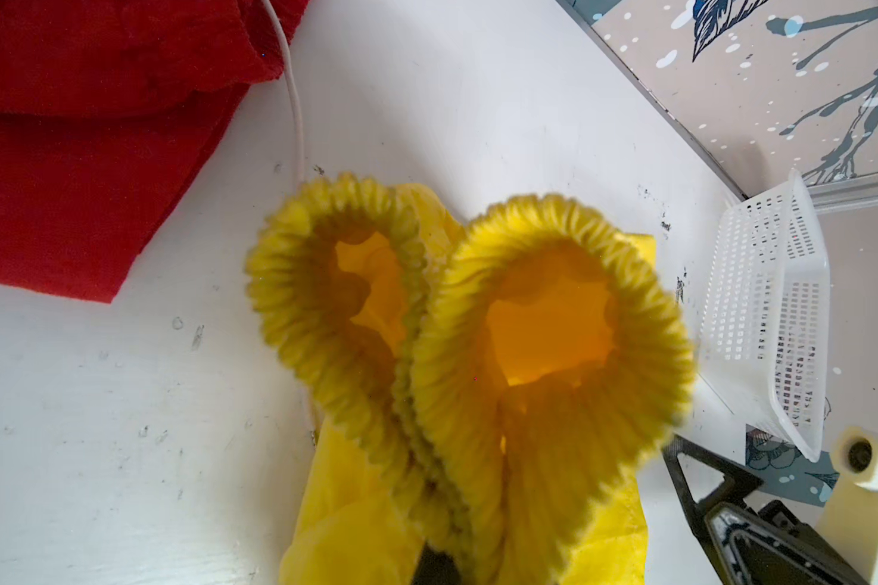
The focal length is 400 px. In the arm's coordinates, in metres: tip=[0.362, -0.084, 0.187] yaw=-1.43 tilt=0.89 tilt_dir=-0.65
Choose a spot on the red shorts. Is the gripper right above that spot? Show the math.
Red shorts: pixel (66, 121)
Where the gripper would land: (270, 412)
Error right in the image ~ -0.087 m
Error up in the image ~ 0.119 m
Image right, in the arm's axes = (cos(yaw), sin(yaw)) = (cos(-1.43), sin(-1.43)) = (0.140, -0.990)
Image up, in the arm's axes = (-sin(yaw), cos(yaw)) = (0.990, 0.140)
Move = error right * image right + error up * image up = -0.087 * (0.140, -0.990) + 0.119 * (0.990, 0.140) = (0.106, 0.103) m
Goal = tip + move = (0.362, -0.084) + (0.106, 0.103) = (0.468, 0.019) m
Length of the move = sqrt(0.106**2 + 0.103**2) = 0.148 m
Lined up (within 0.02 m)? 0.148 >= 0.02, so no
